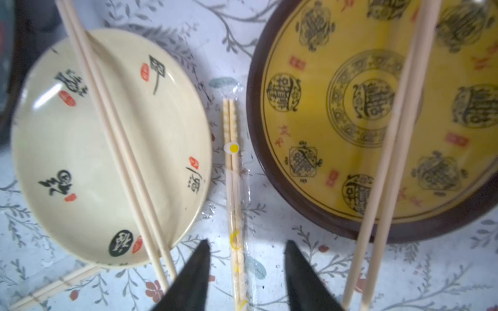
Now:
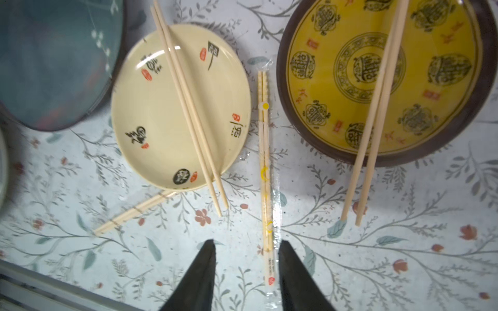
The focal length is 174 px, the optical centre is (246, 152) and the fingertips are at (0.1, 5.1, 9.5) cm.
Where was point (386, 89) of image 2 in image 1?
[405, 131]
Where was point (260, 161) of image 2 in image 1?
[230, 222]
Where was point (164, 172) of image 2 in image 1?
[96, 238]
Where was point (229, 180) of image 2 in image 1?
[189, 243]
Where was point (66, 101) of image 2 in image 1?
out of view
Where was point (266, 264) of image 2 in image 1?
out of view
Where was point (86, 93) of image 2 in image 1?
out of view
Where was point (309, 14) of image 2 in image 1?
[292, 21]
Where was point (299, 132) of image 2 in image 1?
[280, 187]
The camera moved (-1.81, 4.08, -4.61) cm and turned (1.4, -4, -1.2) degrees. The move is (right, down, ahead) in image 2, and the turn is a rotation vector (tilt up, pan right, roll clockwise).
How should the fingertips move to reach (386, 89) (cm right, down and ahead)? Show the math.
In image 1: (405, 131)
Lens distortion: small
With the camera's turn undone = (405, 131) rotated by (-1.4, 4, 1.2) degrees = (429, 138)
Disparity in y = 138 - 89 = 49 px
Pixels from centre = 138 - 152 = -14 px
Depth = (focal length * move down - pixels from centre * move ahead) / disparity = (174 * 4.08 - (-14) * (-4.61)) / 49 = (709.92 - 64.54) / 49 = 645.38 / 49 = 13.2 cm
Right of the camera ~ 10.6 cm
Down from the camera ~ -4.4 cm
From the fingertips = (right, down, depth) - fingertips = (10.6, -4.4, 13.2) - (0.1, 5.1, 9.5) = (10.5, -9.5, 3.7) cm
Between the fingers? no
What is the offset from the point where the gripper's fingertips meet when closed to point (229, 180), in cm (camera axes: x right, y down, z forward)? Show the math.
In image 1: (189, 243)
Lens distortion: small
With the camera's turn undone = (189, 243) rotated by (-1.4, 4, 1.2) degrees = (200, 245)
Disparity in y = 245 - 180 = 65 px
Pixels from centre = 245 - 152 = 93 px
Depth = (focal length * move down - pixels from centre * move ahead) / disparity = (174 * 4.08 - 93 * (-4.61)) / 65 = (709.92 - (-428.73)) / 65 = 1138.65 / 65 = 17.5 cm
Right of the camera ~ -1.7 cm
Down from the camera ~ 2.6 cm
From the fingertips = (right, down, depth) - fingertips = (-1.7, 2.6, 17.5) - (0.1, 5.1, 9.5) = (-1.8, -2.5, 8.0) cm
Between the fingers? no
